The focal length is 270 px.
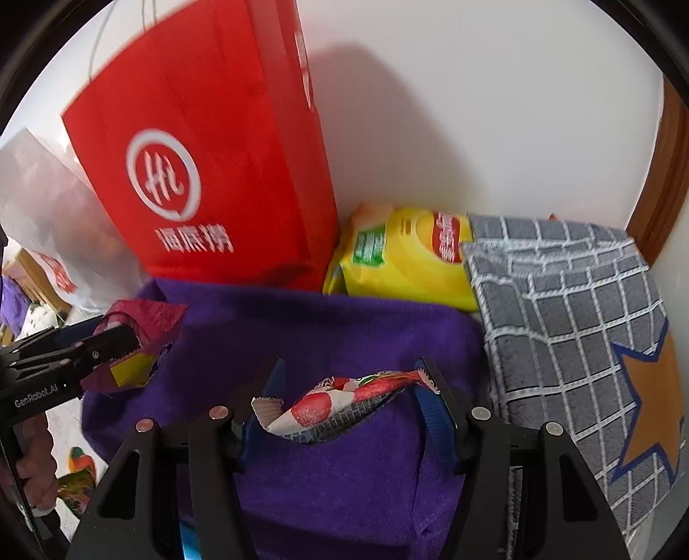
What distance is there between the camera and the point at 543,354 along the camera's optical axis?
158 mm

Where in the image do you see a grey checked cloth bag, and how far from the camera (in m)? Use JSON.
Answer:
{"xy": [573, 328], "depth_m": 0.173}

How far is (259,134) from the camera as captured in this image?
12.5 centimetres

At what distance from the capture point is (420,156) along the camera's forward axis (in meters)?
0.245

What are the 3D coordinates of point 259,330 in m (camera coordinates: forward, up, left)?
(0.236, -0.034, 0.084)

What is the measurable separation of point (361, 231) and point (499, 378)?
6.79 inches

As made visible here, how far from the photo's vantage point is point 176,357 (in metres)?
0.224

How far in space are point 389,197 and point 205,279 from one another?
0.720 feet

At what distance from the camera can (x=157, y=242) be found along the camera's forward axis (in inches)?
8.39

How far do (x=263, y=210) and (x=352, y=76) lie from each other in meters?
0.161

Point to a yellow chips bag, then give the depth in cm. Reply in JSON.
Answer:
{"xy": [409, 259], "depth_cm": 22.5}

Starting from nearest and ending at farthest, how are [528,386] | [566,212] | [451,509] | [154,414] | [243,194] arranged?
1. [451,509]
2. [528,386]
3. [243,194]
4. [154,414]
5. [566,212]

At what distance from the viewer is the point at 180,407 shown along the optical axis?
7.53 inches

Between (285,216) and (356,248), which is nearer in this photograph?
(285,216)

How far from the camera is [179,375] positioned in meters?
0.212

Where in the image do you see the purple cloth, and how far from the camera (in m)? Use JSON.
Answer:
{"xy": [345, 332], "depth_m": 0.222}

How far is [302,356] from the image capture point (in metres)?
0.218

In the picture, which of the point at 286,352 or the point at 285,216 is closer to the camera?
the point at 285,216

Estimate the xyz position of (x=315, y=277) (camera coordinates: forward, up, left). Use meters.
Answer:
(0.224, 0.014, 0.029)

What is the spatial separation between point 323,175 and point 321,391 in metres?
0.203
